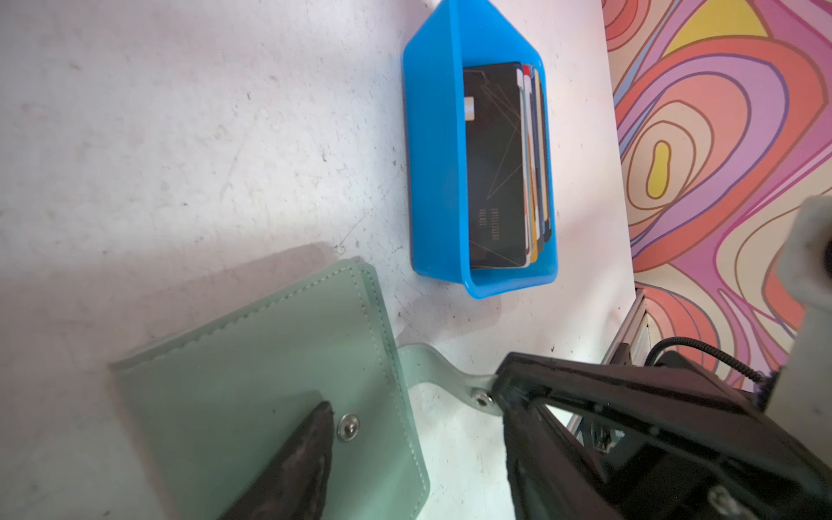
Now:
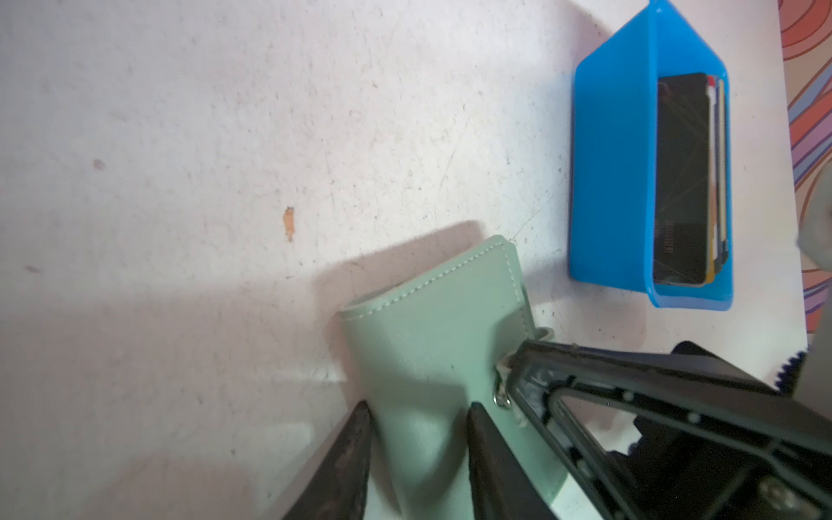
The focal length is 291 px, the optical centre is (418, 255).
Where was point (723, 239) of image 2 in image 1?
[545, 219]
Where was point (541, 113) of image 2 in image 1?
[365, 102]
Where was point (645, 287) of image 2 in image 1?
[463, 281]
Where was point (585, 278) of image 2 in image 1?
[425, 273]
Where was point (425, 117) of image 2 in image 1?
[183, 111]
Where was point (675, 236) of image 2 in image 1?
[500, 223]
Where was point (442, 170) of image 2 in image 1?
[221, 177]
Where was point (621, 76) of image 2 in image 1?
[436, 64]
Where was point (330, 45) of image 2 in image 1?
out of view
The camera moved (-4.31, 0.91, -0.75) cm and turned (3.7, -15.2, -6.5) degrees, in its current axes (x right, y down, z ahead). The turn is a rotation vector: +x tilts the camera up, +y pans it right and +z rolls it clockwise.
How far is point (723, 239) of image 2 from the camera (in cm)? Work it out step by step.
In image 1: (545, 219)
Lens distortion: small
Corrected for the turn = (545, 219) rotated by (-3.7, 15.2, 6.5) degrees = (654, 255)
Parallax in x = 654 - 723 = -69 px
Pixels from centre = 654 - 418 = 236 px
Depth = (focal length * move right - pixels from centre * move ahead) / parallax = (291 * (-4.31) - 236 * (-0.75)) / (-69) = (-1254.21 - (-177)) / (-69) = -1077.21 / (-69) = 15.6 cm
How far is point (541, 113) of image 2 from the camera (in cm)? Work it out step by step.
In image 1: (365, 102)
Lens distortion: small, but non-square pixels can throw off triangulation
Depth: about 14.7 cm
